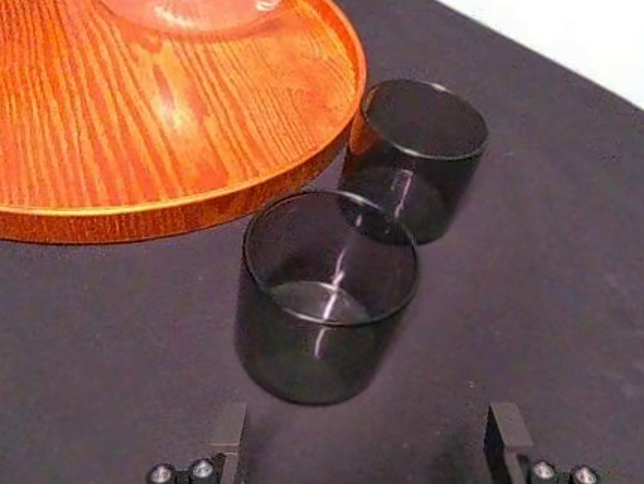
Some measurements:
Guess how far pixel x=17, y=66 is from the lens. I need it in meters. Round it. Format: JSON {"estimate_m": 0.35}
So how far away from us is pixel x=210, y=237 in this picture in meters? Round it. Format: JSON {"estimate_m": 0.28}
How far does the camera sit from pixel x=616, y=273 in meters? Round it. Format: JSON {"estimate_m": 0.31}
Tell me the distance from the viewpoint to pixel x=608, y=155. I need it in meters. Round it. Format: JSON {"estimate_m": 0.39}
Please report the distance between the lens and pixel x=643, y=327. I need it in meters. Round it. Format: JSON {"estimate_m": 0.29}
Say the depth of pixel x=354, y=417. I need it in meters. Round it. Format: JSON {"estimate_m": 0.23}
